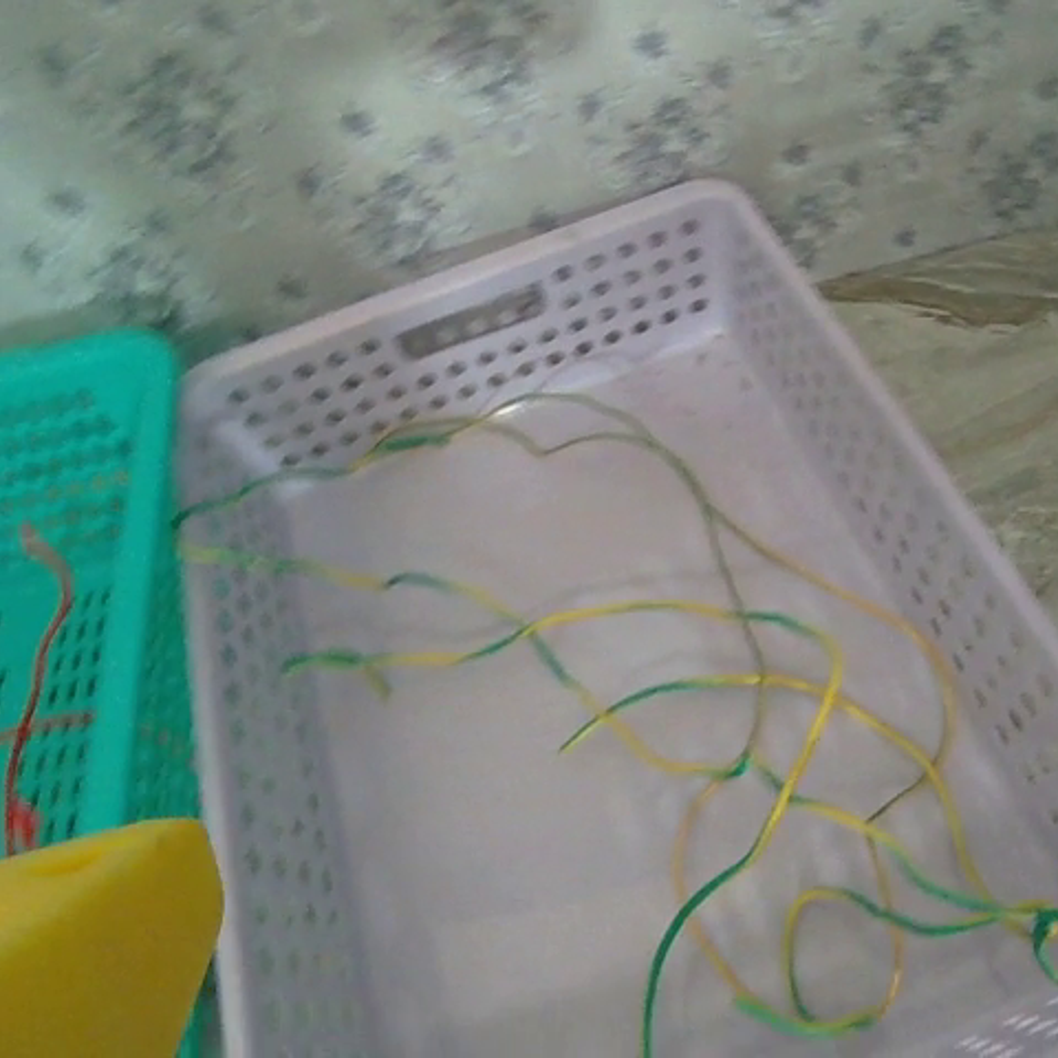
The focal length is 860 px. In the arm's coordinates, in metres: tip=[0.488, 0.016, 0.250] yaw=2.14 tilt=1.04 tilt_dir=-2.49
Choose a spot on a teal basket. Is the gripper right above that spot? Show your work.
Teal basket: pixel (49, 439)
Spot straight below the gripper: (748, 1019)
Offset right in the image ≈ -0.272 m
Offset up in the image ≈ 0.217 m
Image right, in the arm's axes = (cos(yaw), sin(yaw)) = (cos(2.14), sin(2.14)) = (-0.539, 0.842)
Image up, in the arm's axes = (-sin(yaw), cos(yaw)) = (-0.842, -0.539)
Move = offset right × image right + offset up × image up = -0.272 × (-0.539, 0.842) + 0.217 × (-0.842, -0.539) = (-0.036, -0.346) m
New position = tip + move = (0.488, 0.016) + (-0.036, -0.346) = (0.452, -0.330) m
Length of the move = √((-0.036)² + (-0.346)²) = 0.348 m
Lined up (within 0.02 m)? 0.348 ≥ 0.02, so no
